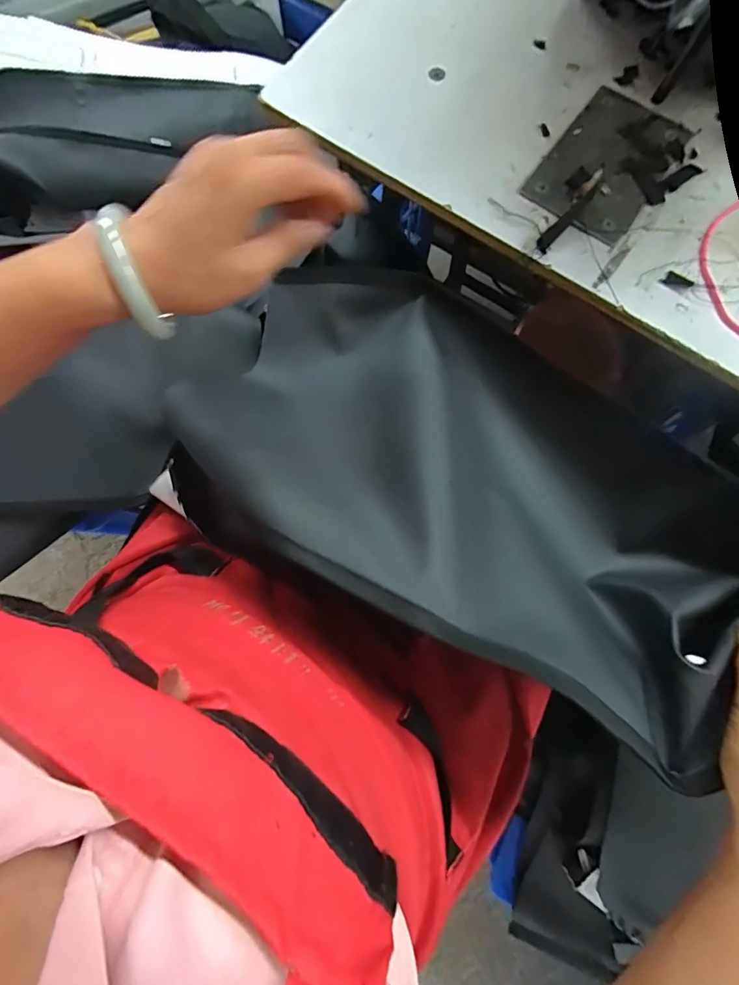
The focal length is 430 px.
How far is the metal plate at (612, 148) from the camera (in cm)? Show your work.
Endpoints: (657, 114), (567, 226)
Real size ≈ 12.5 cm
Apparent size = sqrt((657 - 567)^2 + (226 - 114)^2) = 144 px
Distance = focal length * real size / apparent size = 430 * 12.5 / 144 = 37.3 cm
